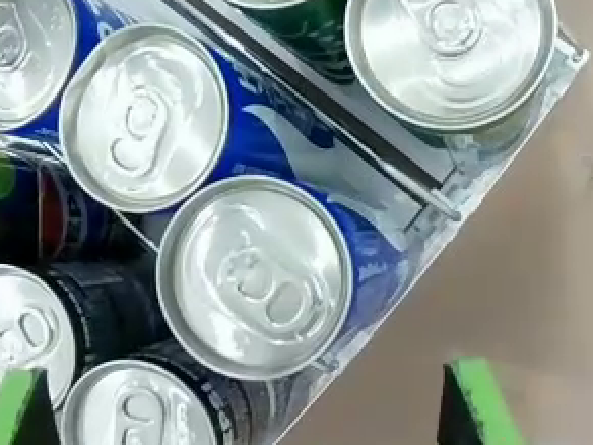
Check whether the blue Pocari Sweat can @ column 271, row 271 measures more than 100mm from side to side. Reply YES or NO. NO
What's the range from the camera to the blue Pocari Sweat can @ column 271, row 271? Roughly 0.181m from the viewpoint.
